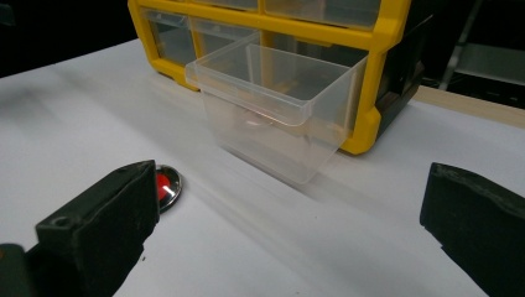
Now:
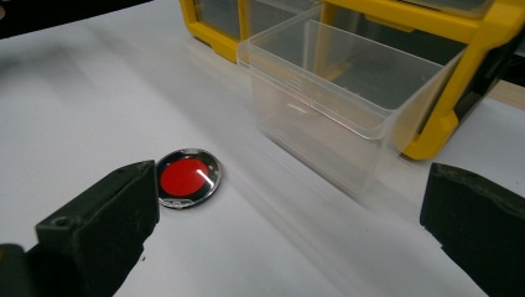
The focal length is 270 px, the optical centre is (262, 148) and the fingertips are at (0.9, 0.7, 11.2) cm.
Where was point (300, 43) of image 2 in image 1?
[245, 65]
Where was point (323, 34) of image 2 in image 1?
[265, 56]
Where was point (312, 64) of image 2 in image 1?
[259, 83]
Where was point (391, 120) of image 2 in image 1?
[307, 108]
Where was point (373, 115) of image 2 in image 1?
[290, 105]
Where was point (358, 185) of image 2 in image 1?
[301, 177]
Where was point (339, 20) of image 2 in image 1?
[278, 45]
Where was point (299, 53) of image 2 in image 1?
[245, 73]
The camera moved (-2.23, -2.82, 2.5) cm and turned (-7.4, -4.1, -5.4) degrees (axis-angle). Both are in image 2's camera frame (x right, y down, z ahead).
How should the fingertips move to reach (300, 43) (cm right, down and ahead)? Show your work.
Match in image 1: (245, 65)
Lens distortion: small
Corrected for the turn = (245, 65) rotated by (7.4, 4.1, 5.4) degrees = (274, 25)
Shift in x = 274 - 300 = -26 px
Pixels from centre = 274 - 262 = 12 px
Depth = (focal length * move right - pixels from centre * move ahead) / shift = (270 * (-2.23) - 12 * 2.5) / (-26) = (-602.1 - 30) / (-26) = -632.1 / (-26) = 24.3 cm
Right of the camera = (x - centre x) * depth / focal length = (300 - 262) * 24.3 / 270 = 3.4 cm
Down from the camera = (y - centre y) * depth / focal length = (43 - 148) * 24.3 / 270 = -9.4 cm
Offset = (right, down, depth) - fingertips = (3.4, -9.4, 24.3) - (0.9, 0.7, 11.2) = (2.5, -10.1, 13.1) cm
Would closing now pinch that exact spot? no
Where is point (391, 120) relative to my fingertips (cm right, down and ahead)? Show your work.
Match in image 1: (307, 108)
Lens distortion: small
Corrected for the turn = (307, 108) rotated by (7.4, 4.1, 5.4) degrees = (334, 76)
Shift in x = 334 - 391 = -57 px
Pixels from centre = 334 - 262 = 72 px
Depth = (focal length * move right - pixels from centre * move ahead) / shift = (270 * (-2.23) - 72 * 2.5) / (-57) = (-602.1 - 180) / (-57) = -782.1 / (-57) = 13.7 cm
Right of the camera = (x - centre x) * depth / focal length = (391 - 262) * 13.7 / 270 = 6.5 cm
Down from the camera = (y - centre y) * depth / focal length = (120 - 148) * 13.7 / 270 = -1.4 cm
Offset = (right, down, depth) - fingertips = (6.5, -1.4, 13.7) - (0.9, 0.7, 11.2) = (5.6, -2.1, 2.5) cm
Would closing now pinch that exact spot? no
